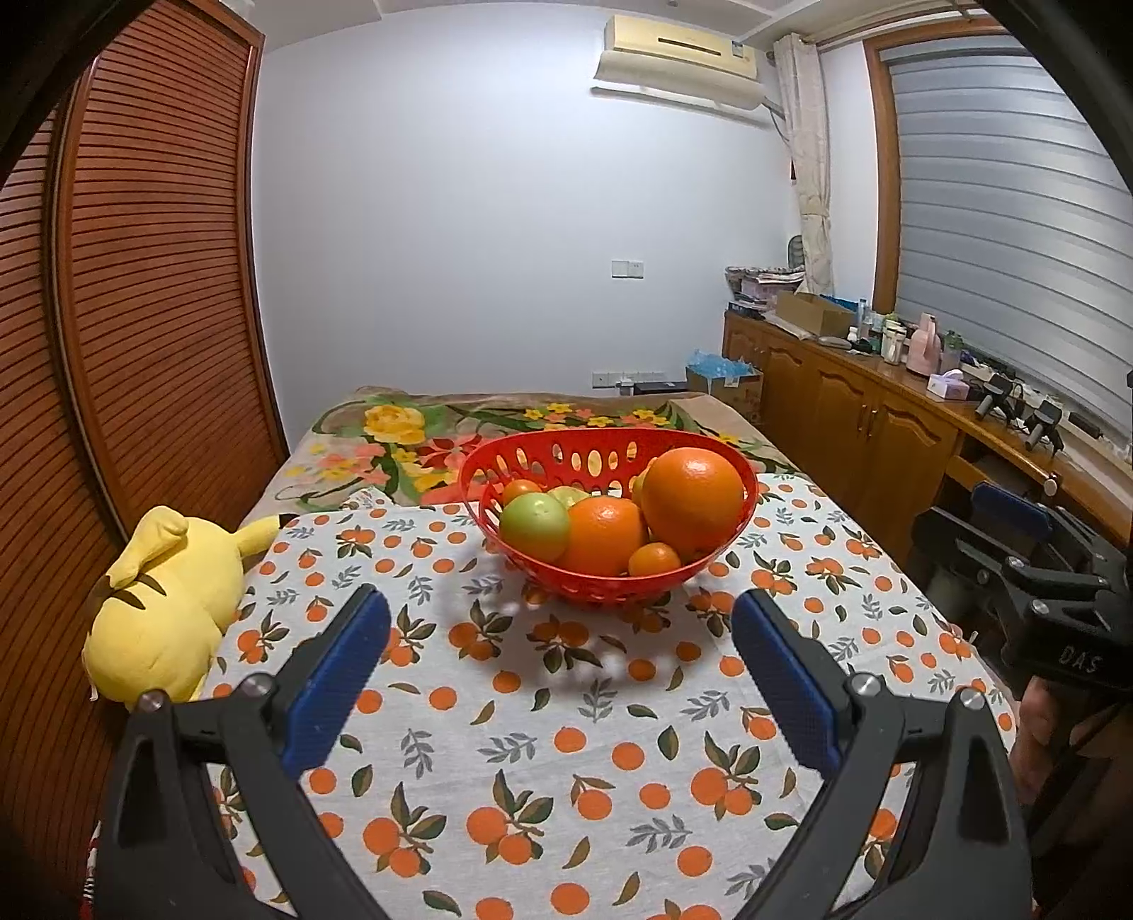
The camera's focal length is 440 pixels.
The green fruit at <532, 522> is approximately 5 cm in width.
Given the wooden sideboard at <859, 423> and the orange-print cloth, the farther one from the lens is the wooden sideboard.
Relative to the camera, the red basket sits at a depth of 46 cm.
